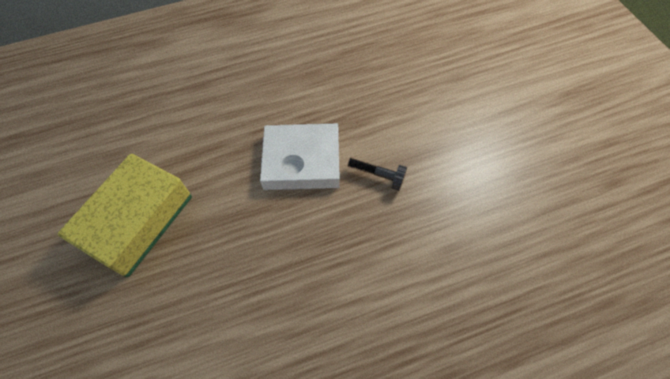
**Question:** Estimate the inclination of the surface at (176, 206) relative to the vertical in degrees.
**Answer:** 1

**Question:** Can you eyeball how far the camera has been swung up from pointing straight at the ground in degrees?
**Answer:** 28

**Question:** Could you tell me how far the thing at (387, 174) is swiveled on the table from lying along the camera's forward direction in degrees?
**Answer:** 66

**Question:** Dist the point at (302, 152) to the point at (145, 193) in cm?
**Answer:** 14.2

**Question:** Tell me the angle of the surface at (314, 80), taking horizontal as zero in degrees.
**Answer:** 0

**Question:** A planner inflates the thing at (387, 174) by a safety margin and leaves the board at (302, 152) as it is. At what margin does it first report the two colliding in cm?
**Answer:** 0.8

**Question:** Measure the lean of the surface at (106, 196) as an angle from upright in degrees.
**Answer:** 90

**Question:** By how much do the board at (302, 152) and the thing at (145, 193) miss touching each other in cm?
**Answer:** 6.8

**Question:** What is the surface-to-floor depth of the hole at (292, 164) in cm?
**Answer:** 1.0

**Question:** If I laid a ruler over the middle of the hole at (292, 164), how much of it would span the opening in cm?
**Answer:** 2.2

